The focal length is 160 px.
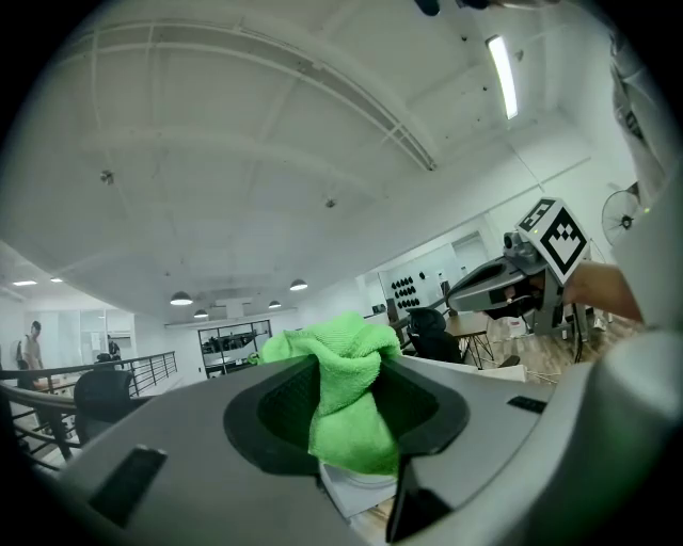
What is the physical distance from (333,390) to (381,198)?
4111mm

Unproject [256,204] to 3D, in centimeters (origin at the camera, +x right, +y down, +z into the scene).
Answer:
(-167.9, -134.3, 279.5)

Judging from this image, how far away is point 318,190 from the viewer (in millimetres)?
2977

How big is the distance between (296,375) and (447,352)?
2.916 ft

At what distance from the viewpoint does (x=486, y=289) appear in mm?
152

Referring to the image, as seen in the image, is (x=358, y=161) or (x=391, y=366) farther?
(x=358, y=161)

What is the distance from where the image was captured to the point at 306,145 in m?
2.057

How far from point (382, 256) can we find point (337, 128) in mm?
2745

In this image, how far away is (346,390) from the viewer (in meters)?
0.092

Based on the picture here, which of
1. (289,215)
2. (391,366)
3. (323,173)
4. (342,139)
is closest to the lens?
(391,366)

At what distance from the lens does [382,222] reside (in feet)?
12.027

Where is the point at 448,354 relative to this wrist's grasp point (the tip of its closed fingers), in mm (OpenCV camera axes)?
(522, 357, 558)

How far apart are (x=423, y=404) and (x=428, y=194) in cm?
372.4

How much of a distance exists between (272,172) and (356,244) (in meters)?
2.584

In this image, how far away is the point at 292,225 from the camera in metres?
3.691

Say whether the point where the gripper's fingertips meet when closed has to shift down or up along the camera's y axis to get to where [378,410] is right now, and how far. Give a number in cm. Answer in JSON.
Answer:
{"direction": "down", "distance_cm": 4.2}

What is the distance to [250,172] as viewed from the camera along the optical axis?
216.0 cm

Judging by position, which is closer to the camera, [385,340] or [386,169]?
[385,340]

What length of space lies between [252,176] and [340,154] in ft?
5.008

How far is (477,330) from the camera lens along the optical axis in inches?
47.15

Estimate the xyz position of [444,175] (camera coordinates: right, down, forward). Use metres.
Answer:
(2.045, -1.960, 2.629)

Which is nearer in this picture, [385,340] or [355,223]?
[385,340]

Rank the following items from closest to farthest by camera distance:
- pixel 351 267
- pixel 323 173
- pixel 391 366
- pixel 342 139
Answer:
pixel 391 366 < pixel 342 139 < pixel 323 173 < pixel 351 267

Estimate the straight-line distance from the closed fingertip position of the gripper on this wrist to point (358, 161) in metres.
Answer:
3.205

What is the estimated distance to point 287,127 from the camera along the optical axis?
171.0cm

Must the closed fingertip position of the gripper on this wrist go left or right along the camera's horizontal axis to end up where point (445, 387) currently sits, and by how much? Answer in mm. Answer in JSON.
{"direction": "right", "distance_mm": 38}

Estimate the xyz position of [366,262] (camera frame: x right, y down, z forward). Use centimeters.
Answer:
(60.4, -24.8, 401.3)
